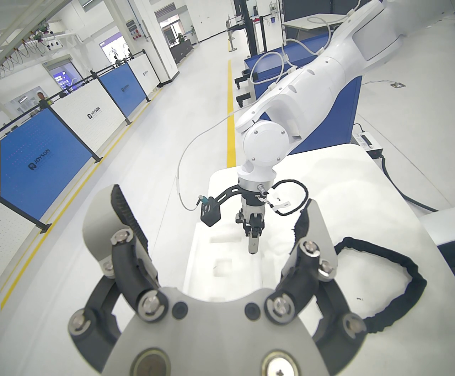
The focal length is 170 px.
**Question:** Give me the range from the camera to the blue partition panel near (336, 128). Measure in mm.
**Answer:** 1147 mm from the camera.

